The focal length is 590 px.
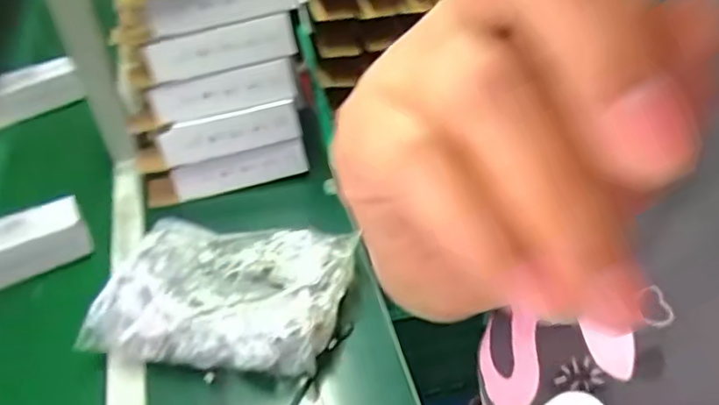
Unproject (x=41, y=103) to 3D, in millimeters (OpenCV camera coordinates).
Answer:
(-575, -179, 1073)

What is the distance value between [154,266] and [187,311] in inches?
2.86

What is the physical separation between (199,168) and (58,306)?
0.884 ft

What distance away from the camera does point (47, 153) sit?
3.601 ft

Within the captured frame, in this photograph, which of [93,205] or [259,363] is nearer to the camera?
[259,363]

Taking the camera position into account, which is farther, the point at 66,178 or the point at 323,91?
the point at 66,178

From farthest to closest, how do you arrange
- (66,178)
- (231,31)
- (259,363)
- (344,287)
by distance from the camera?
(66,178) > (231,31) > (344,287) > (259,363)

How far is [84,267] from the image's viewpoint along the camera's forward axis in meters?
0.834

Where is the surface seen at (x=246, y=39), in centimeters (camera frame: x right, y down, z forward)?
(-15.7, -22.7, 82.5)

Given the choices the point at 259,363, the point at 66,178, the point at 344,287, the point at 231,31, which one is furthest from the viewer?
the point at 66,178

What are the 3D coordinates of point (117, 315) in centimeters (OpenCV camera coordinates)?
(-28.2, 13.1, 69.1)

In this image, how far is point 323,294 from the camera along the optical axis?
0.719m

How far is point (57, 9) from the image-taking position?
975 mm

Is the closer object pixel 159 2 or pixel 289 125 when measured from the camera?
pixel 159 2

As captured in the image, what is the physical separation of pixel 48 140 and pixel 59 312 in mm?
431

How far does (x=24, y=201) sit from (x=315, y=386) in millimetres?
766

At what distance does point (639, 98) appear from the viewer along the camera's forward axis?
0.284 ft

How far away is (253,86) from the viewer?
847mm

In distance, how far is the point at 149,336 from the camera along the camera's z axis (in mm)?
686

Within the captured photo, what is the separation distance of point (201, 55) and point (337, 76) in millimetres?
251

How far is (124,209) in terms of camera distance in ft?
2.926

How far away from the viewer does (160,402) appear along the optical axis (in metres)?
0.667

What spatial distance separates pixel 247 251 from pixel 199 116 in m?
0.214
